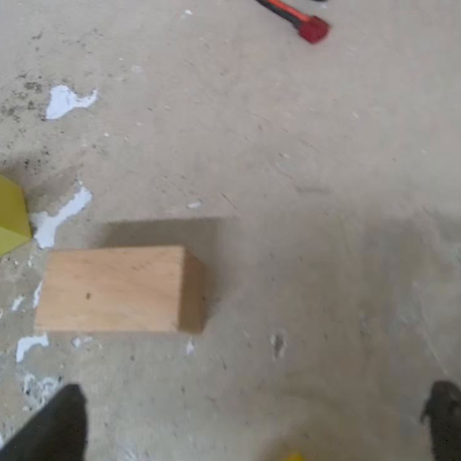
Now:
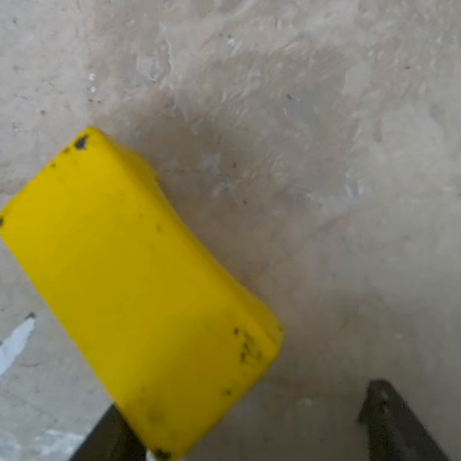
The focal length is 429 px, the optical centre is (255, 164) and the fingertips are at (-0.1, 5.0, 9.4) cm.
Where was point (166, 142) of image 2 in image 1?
[424, 377]
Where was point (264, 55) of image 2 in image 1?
out of view
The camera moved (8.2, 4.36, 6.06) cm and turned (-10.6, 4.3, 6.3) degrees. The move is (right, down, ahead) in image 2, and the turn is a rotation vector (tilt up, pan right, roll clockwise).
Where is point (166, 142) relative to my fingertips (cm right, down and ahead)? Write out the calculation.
Same point in image 1: (424, 377)
Lens distortion: small
Corrected for the turn = (424, 377) rotated by (10.6, -4.3, -6.3) degrees = (394, 266)
Parallax in x = 394 - 166 = 228 px
Pixels from centre = 394 - 255 = 139 px
Depth = (focal length * move right - pixels from centre * move ahead) / parallax = (429 * 8.2 - 139 * 6.06) / 228 = (3517.8 - 842.34) / 228 = 2675.46 / 228 = 11.7 cm
Right of the camera = (x - centre x) * depth / focal length = (166 - 255) * 11.7 / 429 = -2.4 cm
Down from the camera = (y - centre y) * depth / focal length = (142 - 164) * 11.7 / 429 = -0.6 cm
Offset = (right, down, depth) - fingertips = (-2.4, -0.6, 11.7) - (-0.1, 5.0, 9.4) = (-2.3, -5.6, 2.3) cm
If I closed now, would that point be between the fingertips? no
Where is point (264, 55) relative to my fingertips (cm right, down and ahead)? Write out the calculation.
Same point in image 1: out of view, so can't triangulate
Depth: about 11.9 cm
Right of the camera: about 0.2 cm
Down from the camera: about -2.8 cm
Offset = (right, down, depth) - fingertips = (0.2, -2.8, 11.9) - (-0.1, 5.0, 9.4) = (0.3, -7.8, 2.5) cm
If I closed now, would that point be between the fingertips? no
